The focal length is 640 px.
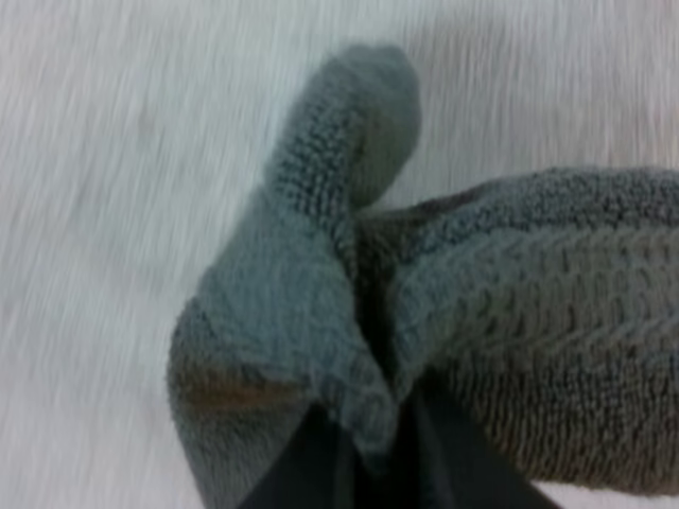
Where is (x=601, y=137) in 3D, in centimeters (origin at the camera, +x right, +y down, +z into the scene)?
(9.7, -4.9, 24.9)

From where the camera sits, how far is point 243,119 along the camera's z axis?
28.1 cm

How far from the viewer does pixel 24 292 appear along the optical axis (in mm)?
318

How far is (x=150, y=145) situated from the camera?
0.959 feet

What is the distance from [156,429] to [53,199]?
120 mm

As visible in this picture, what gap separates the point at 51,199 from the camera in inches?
12.09

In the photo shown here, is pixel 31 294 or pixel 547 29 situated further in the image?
pixel 31 294

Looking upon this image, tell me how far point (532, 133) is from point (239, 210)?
0.128 m

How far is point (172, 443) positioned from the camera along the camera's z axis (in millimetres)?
309

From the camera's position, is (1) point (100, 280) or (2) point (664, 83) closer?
(2) point (664, 83)

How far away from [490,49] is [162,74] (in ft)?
0.462

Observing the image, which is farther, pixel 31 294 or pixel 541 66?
pixel 31 294

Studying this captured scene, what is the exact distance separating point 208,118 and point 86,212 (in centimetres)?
7.6

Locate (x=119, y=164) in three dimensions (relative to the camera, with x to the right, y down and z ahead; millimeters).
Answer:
(-104, -46, 297)

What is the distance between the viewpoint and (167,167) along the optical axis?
0.958ft

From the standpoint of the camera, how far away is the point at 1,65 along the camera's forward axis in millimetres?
302

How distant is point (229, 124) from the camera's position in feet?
0.928

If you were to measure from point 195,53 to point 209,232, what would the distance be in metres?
0.078

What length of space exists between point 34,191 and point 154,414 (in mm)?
120

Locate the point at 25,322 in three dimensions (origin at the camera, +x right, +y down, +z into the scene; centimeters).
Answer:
(-15.8, 2.9, 32.0)

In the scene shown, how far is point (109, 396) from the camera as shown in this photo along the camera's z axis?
1.031 ft
